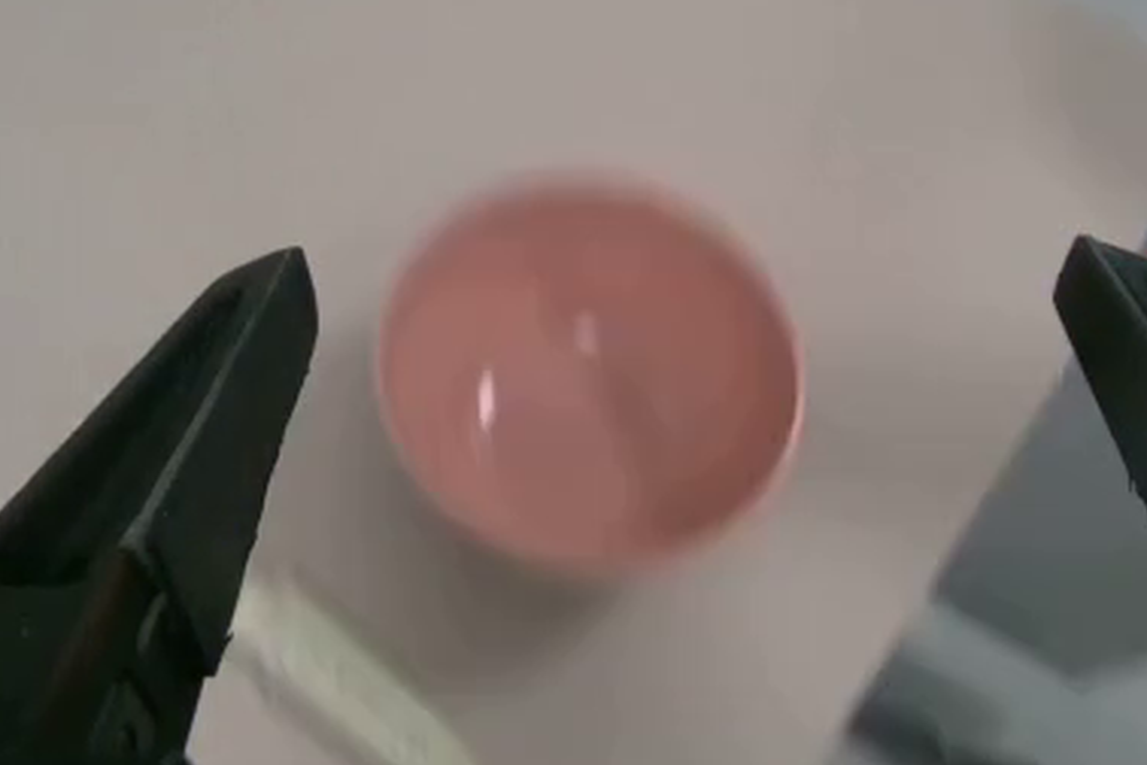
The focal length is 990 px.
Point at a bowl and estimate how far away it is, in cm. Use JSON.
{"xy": [587, 380], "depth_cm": 40.7}
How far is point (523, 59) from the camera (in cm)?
51.3
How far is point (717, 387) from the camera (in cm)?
38.5
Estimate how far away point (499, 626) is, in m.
0.36
